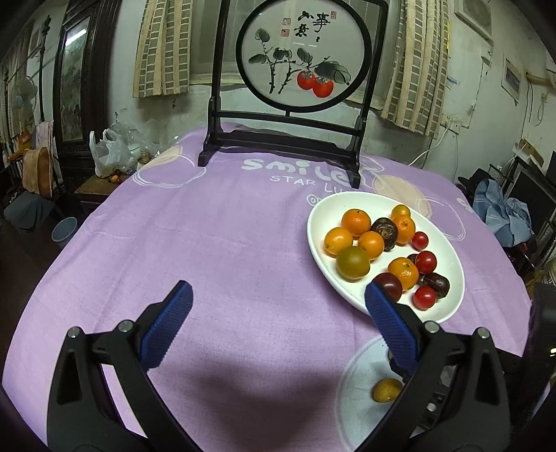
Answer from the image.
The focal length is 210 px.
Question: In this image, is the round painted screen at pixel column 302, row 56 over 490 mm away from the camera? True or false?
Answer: false

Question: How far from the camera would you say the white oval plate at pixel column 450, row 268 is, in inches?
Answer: 9.8 in

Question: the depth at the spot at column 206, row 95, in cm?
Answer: 94.3 cm

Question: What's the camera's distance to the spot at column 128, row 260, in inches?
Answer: 8.3 in

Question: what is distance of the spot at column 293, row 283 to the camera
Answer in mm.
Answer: 234 mm

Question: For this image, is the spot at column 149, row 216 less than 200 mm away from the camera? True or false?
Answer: false

